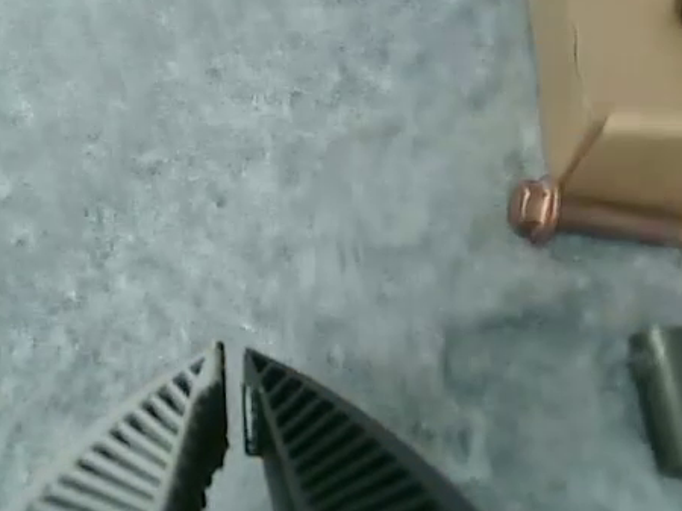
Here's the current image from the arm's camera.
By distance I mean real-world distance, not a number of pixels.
**Question:** Measure the spot at pixel (91,137) to the spot at pixel (249,175), straight line.
**Answer:** 2.2 in.

**Question:** Measure the spot at pixel (649,150) to the spot at pixel (319,369), straight line.
**Answer:** 4.0 in.

**Question:** Measure the spot at pixel (663,481) to the spot at pixel (308,35), straight line.
**Answer:** 7.0 in.

**Question:** How far away from the viewer does the spot at pixel (319,369) sit?
**Answer:** 7.2 in.

**Question:** Depth-wise, which is further back, the spot at pixel (663,481) or the spot at pixel (91,137)?
**Answer:** The spot at pixel (91,137).

**Question:** Depth ordering question: the spot at pixel (649,150) in front of the spot at pixel (249,175) relative to the camera? Yes or no?
**Answer:** Yes.

**Question:** Guess how far the spot at pixel (308,35) is from the lens.
**Answer:** 9.6 in.

**Question:** Checking: how far is the spot at pixel (555,200) from my camera right now?
**Answer:** 7.7 in.

